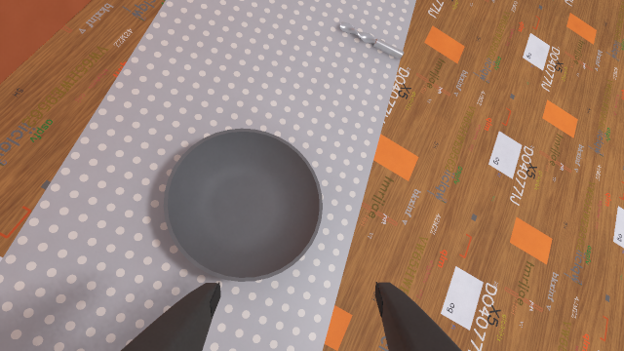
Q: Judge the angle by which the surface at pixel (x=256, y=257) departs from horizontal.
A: 40 deg.
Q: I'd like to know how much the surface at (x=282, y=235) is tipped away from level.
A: 34 deg.
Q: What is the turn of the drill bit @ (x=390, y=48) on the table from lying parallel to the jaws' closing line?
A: 20 deg.
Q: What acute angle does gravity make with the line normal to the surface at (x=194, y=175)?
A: 45 deg.
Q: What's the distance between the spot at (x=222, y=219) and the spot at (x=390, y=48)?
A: 27.7 centimeters.
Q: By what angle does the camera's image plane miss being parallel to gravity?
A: 67 deg.
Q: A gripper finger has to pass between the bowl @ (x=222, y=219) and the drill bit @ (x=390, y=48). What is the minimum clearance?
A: 17.6 centimeters.
